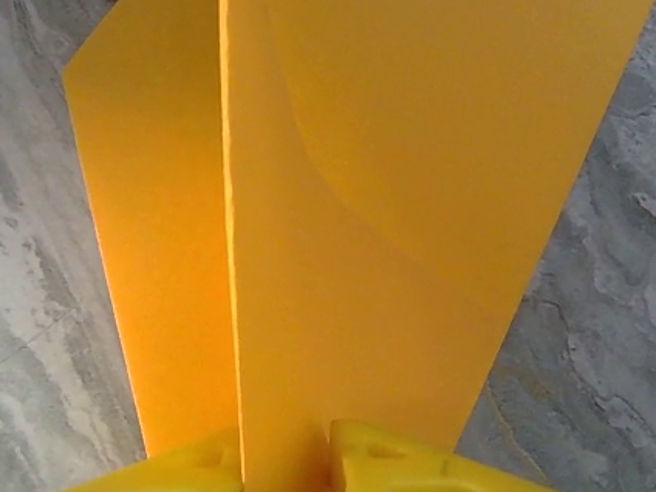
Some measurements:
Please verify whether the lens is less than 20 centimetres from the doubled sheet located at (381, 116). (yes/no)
yes
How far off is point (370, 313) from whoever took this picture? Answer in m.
Close to 0.107 metres.
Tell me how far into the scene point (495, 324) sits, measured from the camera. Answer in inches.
About 4.6 inches from the camera.
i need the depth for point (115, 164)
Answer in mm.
108 millimetres.
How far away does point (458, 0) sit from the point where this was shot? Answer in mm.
Depth: 126 millimetres.
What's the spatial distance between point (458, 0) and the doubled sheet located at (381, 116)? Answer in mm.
33 millimetres
